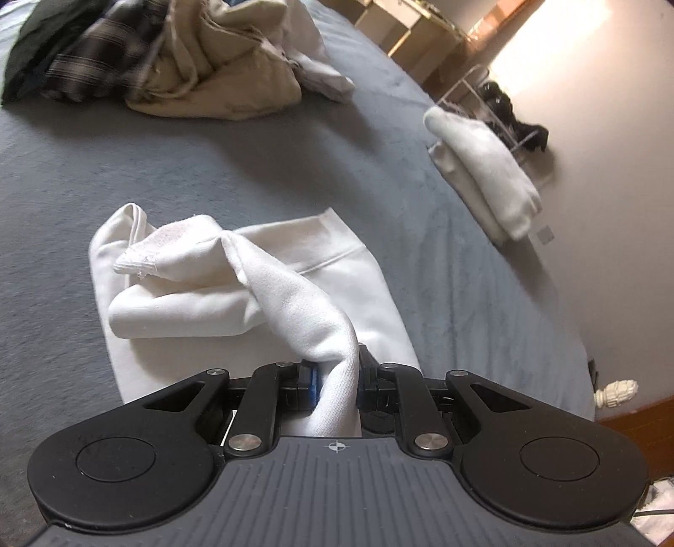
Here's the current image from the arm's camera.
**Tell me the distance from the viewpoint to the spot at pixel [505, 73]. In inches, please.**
47.9 in.

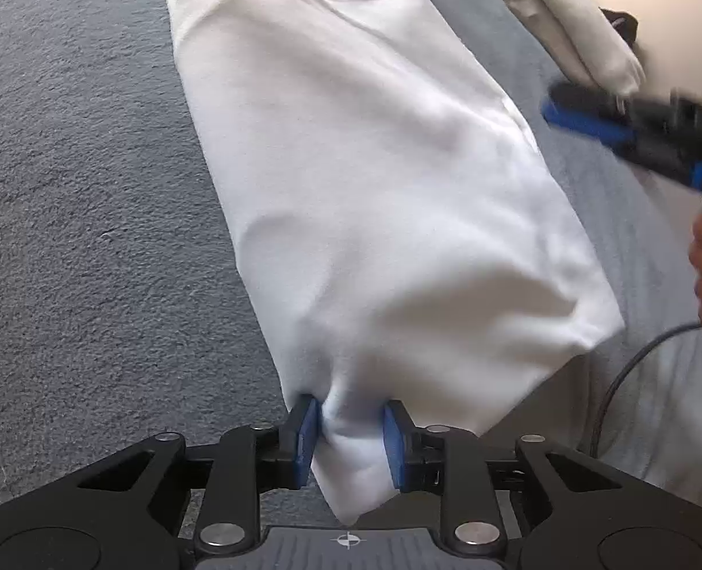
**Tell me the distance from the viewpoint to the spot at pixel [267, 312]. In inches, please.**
6.5 in.

